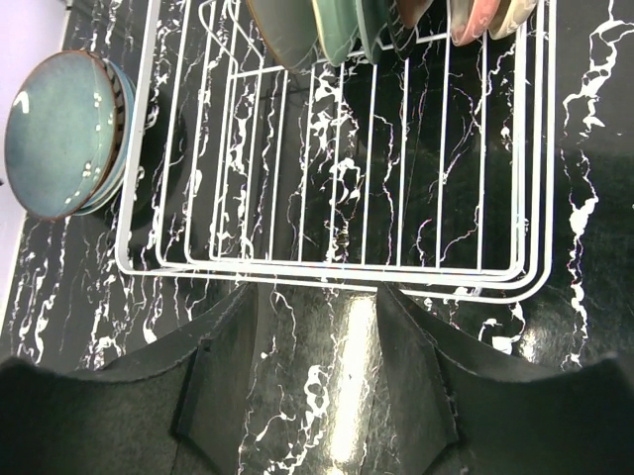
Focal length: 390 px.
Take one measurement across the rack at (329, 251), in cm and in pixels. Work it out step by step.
Real span ≈ 33.6 cm
Opposite edges: (129, 144), (552, 151)
Apparent span = sqrt((552 - 129)^2 + (151 - 144)^2) = 423 px
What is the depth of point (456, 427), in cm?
6.4
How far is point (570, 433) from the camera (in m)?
0.040
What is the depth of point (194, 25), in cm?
47.9
